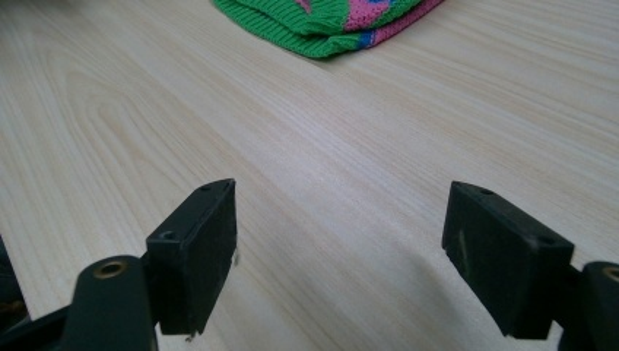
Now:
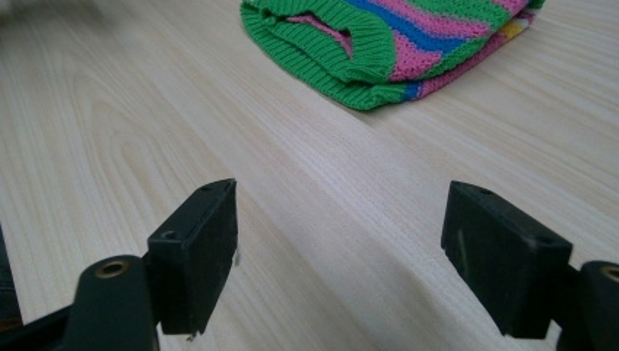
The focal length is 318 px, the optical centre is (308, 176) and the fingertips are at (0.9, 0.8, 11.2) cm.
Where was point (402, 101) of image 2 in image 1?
[357, 49]
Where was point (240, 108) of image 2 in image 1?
[210, 68]
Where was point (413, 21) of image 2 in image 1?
out of view
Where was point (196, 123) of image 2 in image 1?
[169, 83]
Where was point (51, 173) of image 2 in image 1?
[30, 136]
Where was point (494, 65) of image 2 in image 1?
[438, 14]
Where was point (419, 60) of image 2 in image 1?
[370, 9]
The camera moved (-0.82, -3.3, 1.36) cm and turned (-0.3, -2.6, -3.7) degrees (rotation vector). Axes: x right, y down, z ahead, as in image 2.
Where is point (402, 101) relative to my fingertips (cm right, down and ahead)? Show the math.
Same point in image 1: (357, 49)
Lens distortion: small
Corrected for the turn = (357, 49) rotated by (0.3, 2.6, 3.7) degrees = (380, 50)
Disparity in y = 50 - 101 = -51 px
Pixels from centre = 50 - 176 = -126 px
Depth = (focal length × move down - pixels from centre × move ahead) / disparity = (318 × (-3.3) - (-126) × 1.36) / (-51) = (-1049.4 - (-171.36)) / (-51) = -878.04 / (-51) = 17.2 cm
Right of the camera = (x - centre x) × depth / focal length = (402 - 308) × 17.2 / 318 = 5.1 cm
Down from the camera = (y - centre y) × depth / focal length = (101 - 176) × 17.2 / 318 = -4.1 cm
From the fingertips = (right, down, depth) - fingertips = (5.1, -4.1, 17.2) - (0.9, 0.8, 11.2) = (4.2, -4.9, 6.0) cm
Between the fingers? no
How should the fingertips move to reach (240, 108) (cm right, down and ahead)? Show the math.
Same point in image 1: (210, 68)
Lens distortion: small
Corrected for the turn = (210, 68) rotated by (0.3, 2.6, 3.7) degrees = (233, 62)
Disparity in y = 62 - 108 = -46 px
Pixels from centre = 62 - 176 = -114 px
Depth = (focal length × move down - pixels from centre × move ahead) / disparity = (318 × (-3.3) - (-114) × 1.36) / (-46) = (-1049.4 - (-155.04)) / (-46) = -894.36 / (-46) = 19.4 cm
Right of the camera = (x - centre x) × depth / focal length = (240 - 308) × 19.4 / 318 = -4.1 cm
Down from the camera = (y - centre y) × depth / focal length = (108 - 176) × 19.4 / 318 = -4.1 cm
From the fingertips = (right, down, depth) - fingertips = (-4.1, -4.1, 19.4) - (0.9, 0.8, 11.2) = (-5.0, -4.9, 8.2) cm
Between the fingers? no
